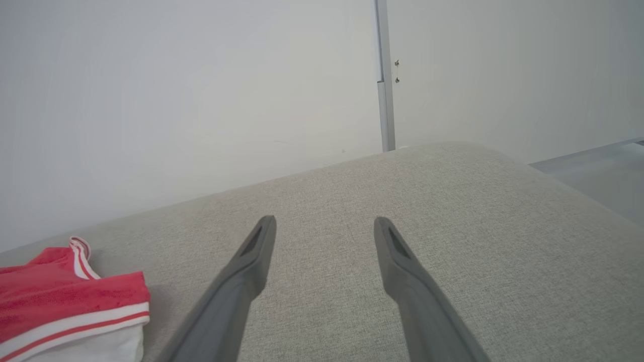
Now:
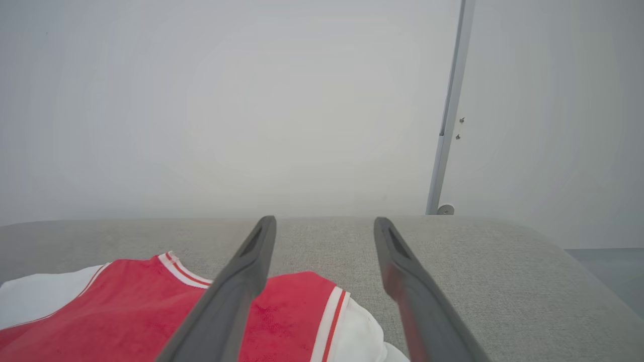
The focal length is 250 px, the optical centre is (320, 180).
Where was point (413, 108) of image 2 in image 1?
[349, 59]
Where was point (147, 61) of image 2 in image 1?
[78, 63]
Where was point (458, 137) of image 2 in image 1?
[397, 80]
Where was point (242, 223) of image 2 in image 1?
[209, 196]
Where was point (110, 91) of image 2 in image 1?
[49, 102]
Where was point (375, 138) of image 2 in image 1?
[321, 95]
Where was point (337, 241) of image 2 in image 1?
[299, 186]
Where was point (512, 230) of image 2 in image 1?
[452, 145]
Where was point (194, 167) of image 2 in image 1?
[154, 161]
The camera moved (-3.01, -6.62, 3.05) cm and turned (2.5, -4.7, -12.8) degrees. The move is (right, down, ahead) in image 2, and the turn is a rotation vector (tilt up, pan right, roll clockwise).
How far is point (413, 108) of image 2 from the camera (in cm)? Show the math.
Match in image 1: (349, 59)
Lens distortion: small
Without the rotation = (349, 59) rotated by (-2.5, 4.7, 12.8) degrees = (394, 82)
Parallax in y = 82 - 108 = -26 px
Pixels from centre = 82 - 180 = -98 px
Depth = (focal length * move down - pixels from centre * move ahead) / parallax = (250 * (-6.62) - (-98) * 3.05) / (-26) = (-1655 - (-298.9)) / (-26) = -1356.1 / (-26) = 52.2 cm
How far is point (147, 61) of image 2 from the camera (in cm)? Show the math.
Match in image 1: (78, 63)
Lens distortion: too large to triangulate
Depth by eye ~ 46.7 cm
